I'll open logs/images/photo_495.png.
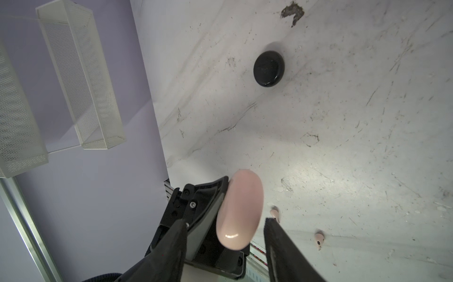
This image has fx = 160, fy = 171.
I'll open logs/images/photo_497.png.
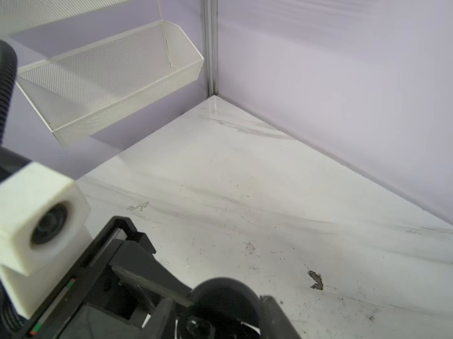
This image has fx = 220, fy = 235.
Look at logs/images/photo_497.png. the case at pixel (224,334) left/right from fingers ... Right: 4 mm.
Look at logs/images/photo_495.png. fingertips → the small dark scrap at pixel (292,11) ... 261 mm.
